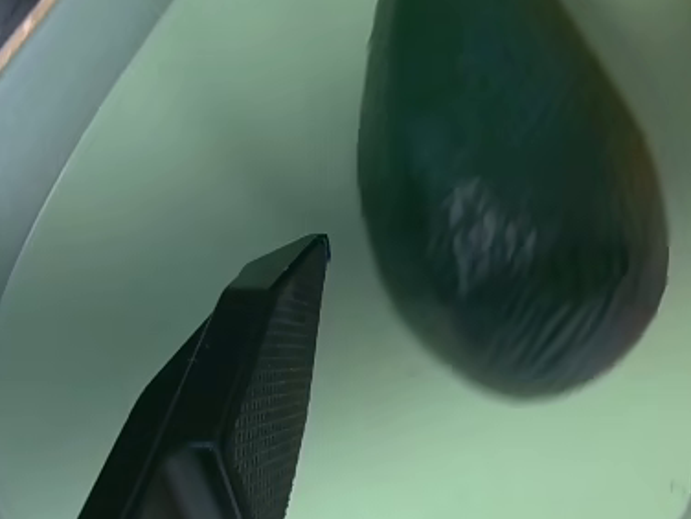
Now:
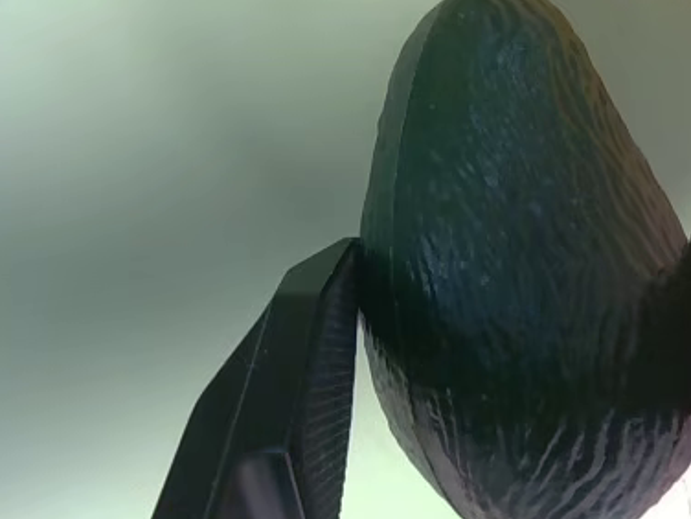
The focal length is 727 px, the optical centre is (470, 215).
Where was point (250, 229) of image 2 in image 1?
[357, 291]
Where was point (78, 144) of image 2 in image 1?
[207, 198]
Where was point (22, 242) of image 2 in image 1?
[142, 286]
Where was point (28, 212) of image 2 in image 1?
[151, 259]
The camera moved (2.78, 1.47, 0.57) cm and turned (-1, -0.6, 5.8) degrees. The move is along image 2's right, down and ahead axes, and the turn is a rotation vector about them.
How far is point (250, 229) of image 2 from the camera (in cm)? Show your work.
Same point in image 1: (357, 291)
Lens distortion: small
With the camera's turn undone = (357, 291) rotated by (1, 0.6, -5.8) degrees = (373, 289)
Shift in x = 373 - 250 = 123 px
Pixels from centre = 373 - 470 = -97 px
Depth = (focal length * move right - pixels from centre * move ahead) / shift = (727 * 2.78 - (-97) * 0.57) / 123 = (2021.06 - (-55.29)) / 123 = 2076.35 / 123 = 16.9 cm
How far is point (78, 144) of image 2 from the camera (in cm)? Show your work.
Same point in image 1: (207, 198)
Lens distortion: small
With the camera's turn undone = (207, 198) rotated by (1, 0.6, -5.8) degrees = (214, 212)
Shift in x = 214 - 78 = 136 px
Pixels from centre = 214 - 470 = -256 px
Depth = (focal length * move right - pixels from centre * move ahead) / shift = (727 * 2.78 - (-256) * 0.57) / 136 = (2021.06 - (-145.92)) / 136 = 2166.98 / 136 = 15.9 cm
